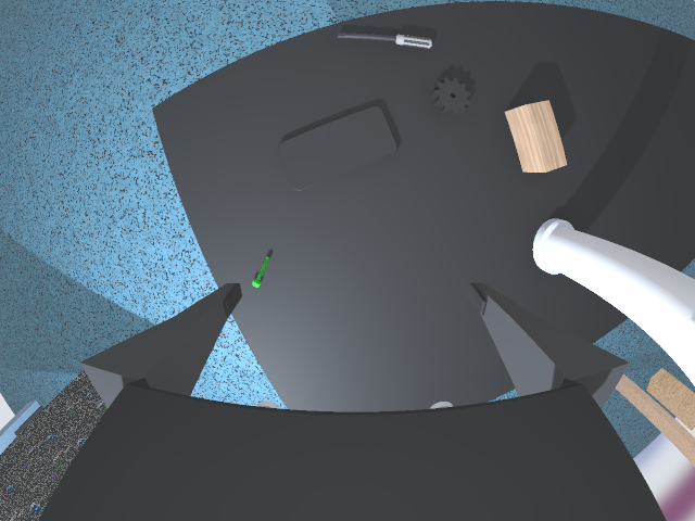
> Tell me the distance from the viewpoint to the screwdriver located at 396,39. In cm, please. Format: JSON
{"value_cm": 30.5}
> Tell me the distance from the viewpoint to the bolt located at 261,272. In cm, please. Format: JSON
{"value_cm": 38.8}
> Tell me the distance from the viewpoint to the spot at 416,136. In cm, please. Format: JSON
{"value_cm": 35.4}
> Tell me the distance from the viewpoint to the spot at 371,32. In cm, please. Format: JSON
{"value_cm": 31.1}
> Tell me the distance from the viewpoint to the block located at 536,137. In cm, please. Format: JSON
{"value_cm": 30.2}
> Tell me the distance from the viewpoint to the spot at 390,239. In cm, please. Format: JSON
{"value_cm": 39.0}
